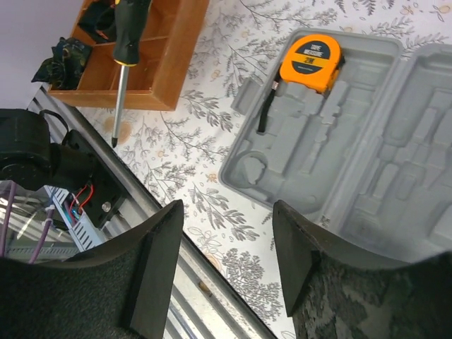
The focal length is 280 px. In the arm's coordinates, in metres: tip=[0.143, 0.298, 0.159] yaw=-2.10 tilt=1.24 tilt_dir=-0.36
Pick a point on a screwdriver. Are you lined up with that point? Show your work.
Screwdriver: at (131, 12)
Going straight down, the gripper lands at: (296, 234)
Offset right in the image ≈ -0.037 m
Offset up in the image ≈ 0.109 m
Image right, in the arm's axes = (cos(yaw), sin(yaw)) = (cos(-2.10), sin(-2.10)) = (-0.505, -0.863)
Image up, in the arm's axes = (-sin(yaw), cos(yaw)) = (0.863, -0.505)
Move = offset right × image right + offset up × image up = -0.037 × (-0.505, -0.863) + 0.109 × (0.863, -0.505) = (0.113, -0.023) m
New position = tip + move = (0.143, 0.298) + (0.113, -0.023) = (0.256, 0.275) m
Distance to move = √(0.113² + (-0.023)²) = 0.115 m
Lined up (within 0.02 m)? 0.115 ≥ 0.02, so no
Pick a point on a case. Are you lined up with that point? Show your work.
Case: at (358, 159)
Going straight down, the gripper lands at: (296, 234)
Offset right in the image ≈ 0.066 m
Offset up in the image ≈ 0.062 m
Image right, in the arm's axes = (cos(yaw), sin(yaw)) = (cos(-2.10), sin(-2.10)) = (-0.505, -0.863)
Image up, in the arm's axes = (-sin(yaw), cos(yaw)) = (0.863, -0.505)
Move = offset right × image right + offset up × image up = 0.066 × (-0.505, -0.863) + 0.062 × (0.863, -0.505) = (0.020, -0.088) m
New position = tip + move = (0.143, 0.298) + (0.020, -0.088) = (0.163, 0.210) m
Distance to move = √(0.020² + (-0.088)²) = 0.090 m
Lined up (within 0.02 m)? 0.090 ≥ 0.02, so no
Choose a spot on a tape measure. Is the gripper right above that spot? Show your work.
Tape measure: at (313, 63)
Going straight down, the gripper lands at: (296, 234)
Offset right in the image ≈ 0.038 m
Offset up in the image ≈ 0.172 m
Image right, in the arm's axes = (cos(yaw), sin(yaw)) = (cos(-2.10), sin(-2.10)) = (-0.505, -0.863)
Image up, in the arm's axes = (-sin(yaw), cos(yaw)) = (0.863, -0.505)
Move = offset right × image right + offset up × image up = 0.038 × (-0.505, -0.863) + 0.172 × (0.863, -0.505) = (0.129, -0.120) m
New position = tip + move = (0.143, 0.298) + (0.129, -0.120) = (0.272, 0.178) m
Distance to move = √(0.129² + (-0.120)²) = 0.176 m
Lined up (within 0.02 m)? 0.176 ≥ 0.02, so no
